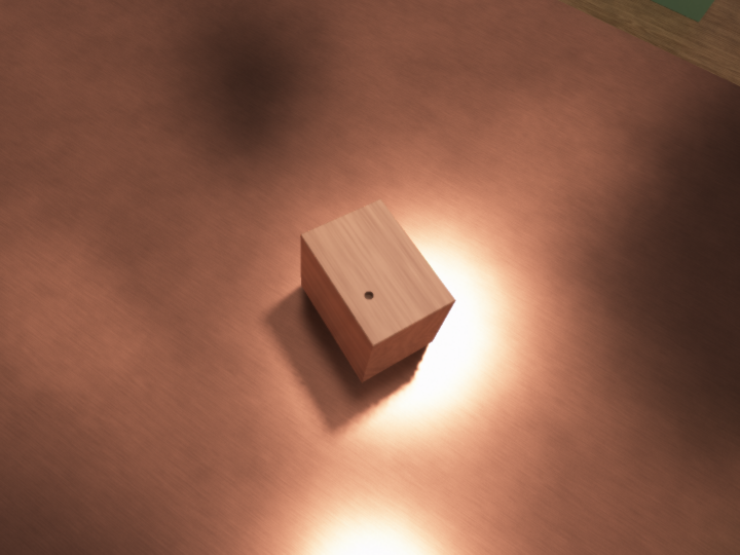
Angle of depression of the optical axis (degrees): 61 degrees
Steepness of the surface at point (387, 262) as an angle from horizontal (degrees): 0 degrees
